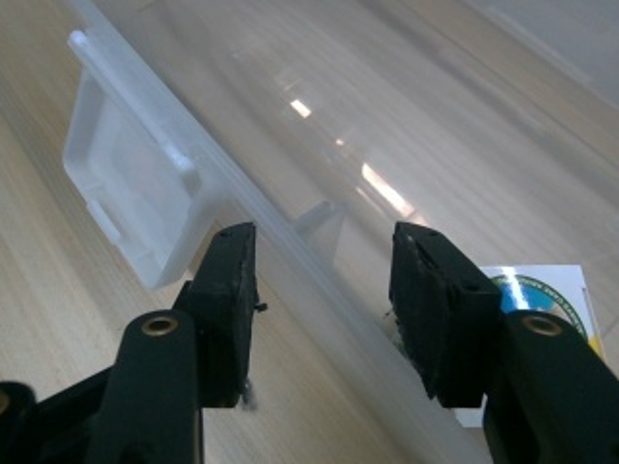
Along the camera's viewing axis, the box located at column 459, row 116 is 9.2 in out.
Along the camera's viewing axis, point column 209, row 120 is 9.0 in out.
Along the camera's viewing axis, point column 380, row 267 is 7.8 in out.
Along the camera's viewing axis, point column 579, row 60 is 9.9 in out.
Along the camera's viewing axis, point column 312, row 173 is 8.6 in out.
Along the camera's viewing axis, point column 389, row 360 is 7.2 in out.
